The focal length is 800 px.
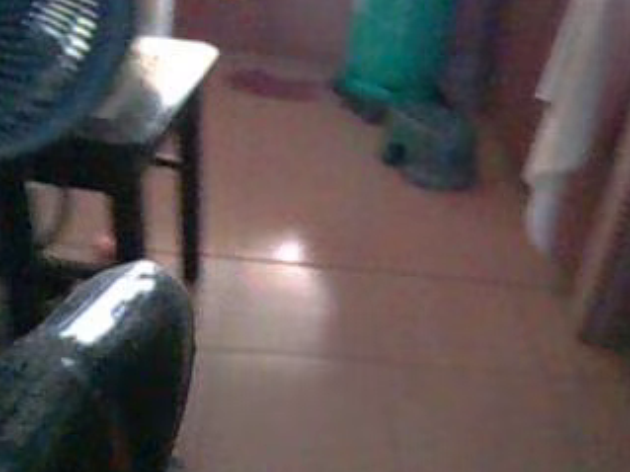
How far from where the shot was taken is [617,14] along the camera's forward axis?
1.215 meters

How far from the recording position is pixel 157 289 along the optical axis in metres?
0.092

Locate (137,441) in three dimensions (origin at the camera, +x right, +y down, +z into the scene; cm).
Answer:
(-1.8, 2.1, 8.2)

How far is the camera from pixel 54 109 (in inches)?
22.20

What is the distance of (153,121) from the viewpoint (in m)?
0.974

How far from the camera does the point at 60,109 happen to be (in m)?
0.564

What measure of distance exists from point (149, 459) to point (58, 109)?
514mm

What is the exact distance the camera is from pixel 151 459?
0.088 meters

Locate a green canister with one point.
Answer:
(405,22)

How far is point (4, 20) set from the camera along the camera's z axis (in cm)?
54.0

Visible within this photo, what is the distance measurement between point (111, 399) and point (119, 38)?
1.686 ft

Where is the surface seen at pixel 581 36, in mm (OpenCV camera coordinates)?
(427, -319, 1254)

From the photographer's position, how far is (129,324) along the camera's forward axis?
3.26 inches

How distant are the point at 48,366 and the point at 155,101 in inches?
38.99

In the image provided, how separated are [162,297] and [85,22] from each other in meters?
0.499
